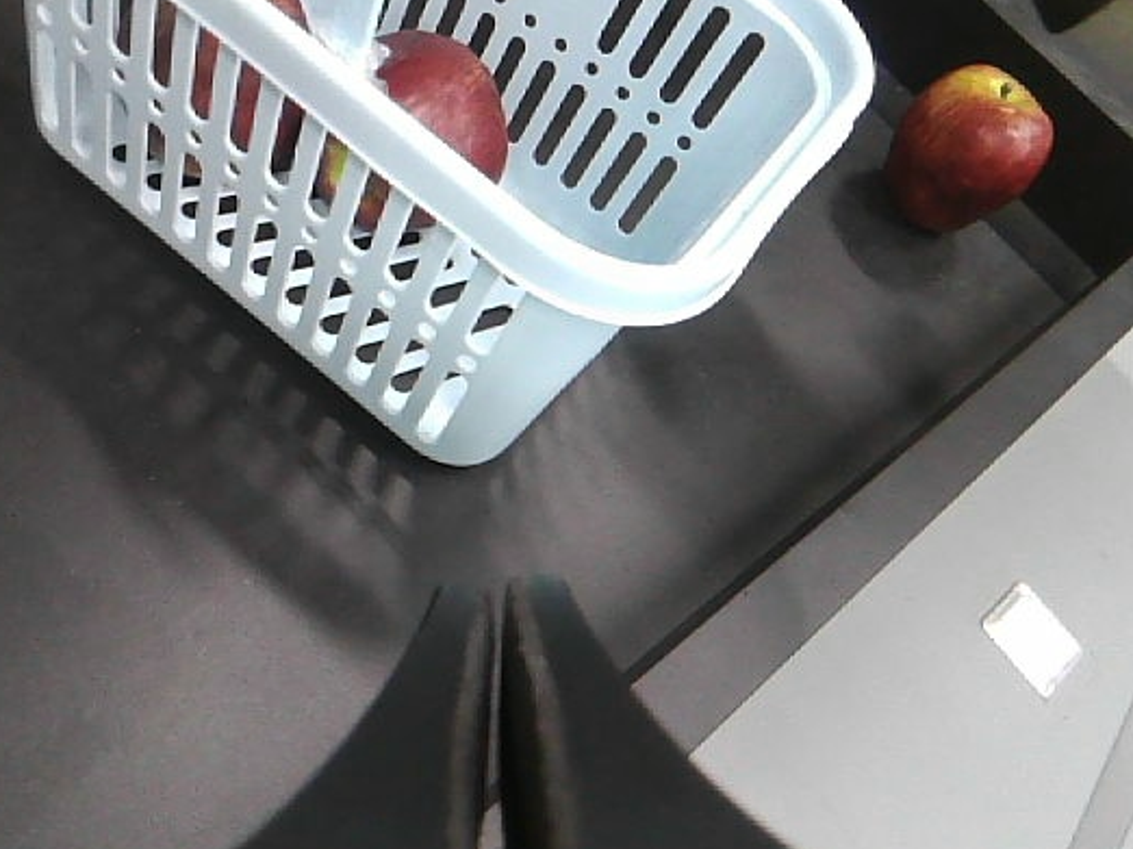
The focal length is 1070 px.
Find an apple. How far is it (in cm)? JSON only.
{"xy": [971, 142], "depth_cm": 53.3}
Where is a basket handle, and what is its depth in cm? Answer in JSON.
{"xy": [359, 18], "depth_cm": 37.8}
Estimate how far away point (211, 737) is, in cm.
31.8
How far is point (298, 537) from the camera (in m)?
0.36
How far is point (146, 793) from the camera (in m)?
0.30
